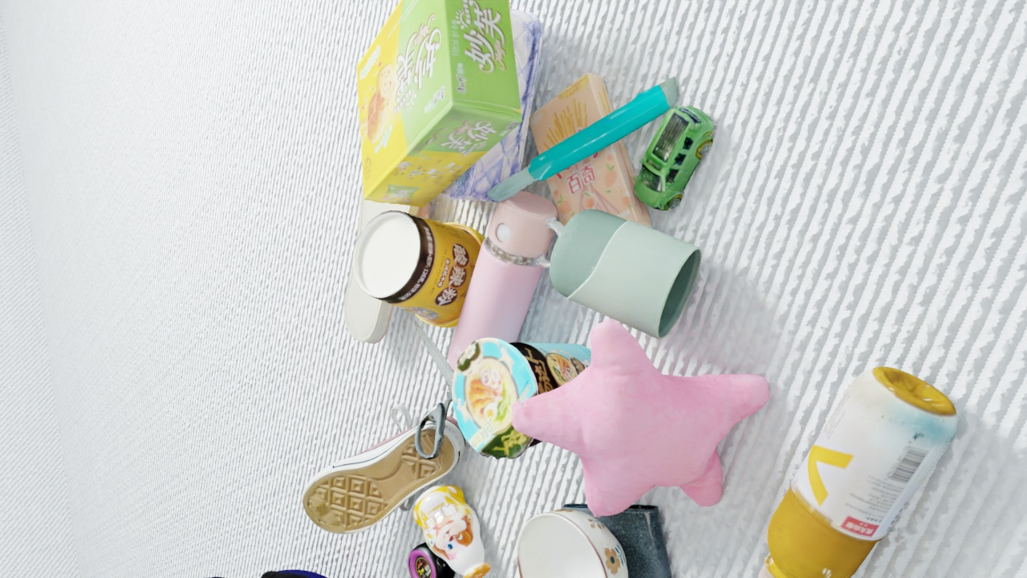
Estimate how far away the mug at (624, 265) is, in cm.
63.0
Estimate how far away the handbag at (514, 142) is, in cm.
75.4
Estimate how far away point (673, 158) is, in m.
0.608
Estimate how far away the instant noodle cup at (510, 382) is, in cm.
68.7
